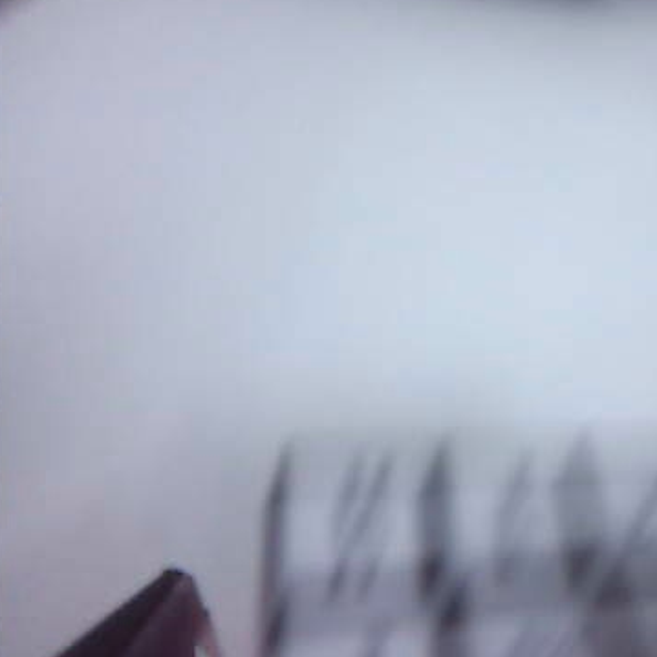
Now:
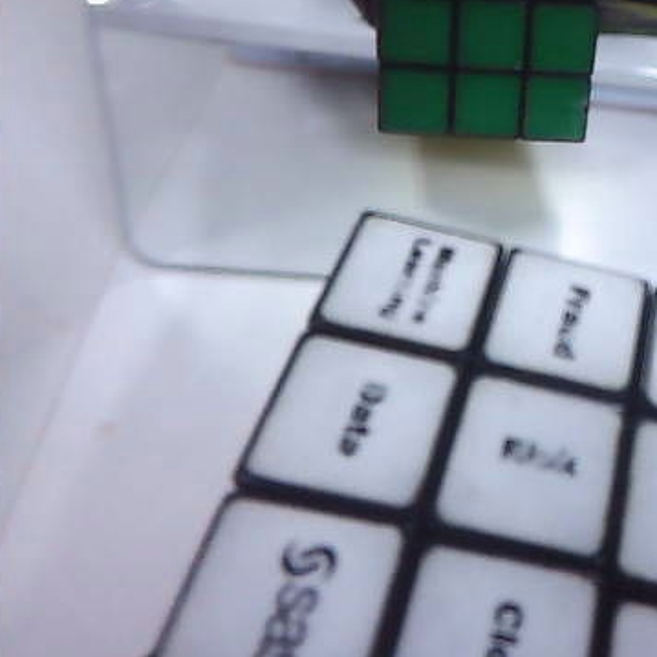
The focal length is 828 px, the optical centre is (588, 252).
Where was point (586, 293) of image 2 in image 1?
moved
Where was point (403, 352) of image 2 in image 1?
moved
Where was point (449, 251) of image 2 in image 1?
moved
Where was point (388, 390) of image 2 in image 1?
moved
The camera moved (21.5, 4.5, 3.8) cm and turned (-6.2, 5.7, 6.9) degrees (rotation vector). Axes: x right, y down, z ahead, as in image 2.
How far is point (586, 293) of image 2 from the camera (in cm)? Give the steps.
Same point in image 1: it moved, so can't triangulate
Depth ≈ 9.9 cm
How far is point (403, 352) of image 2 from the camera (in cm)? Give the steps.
Same point in image 1: it moved, so can't triangulate
Depth ≈ 8.8 cm
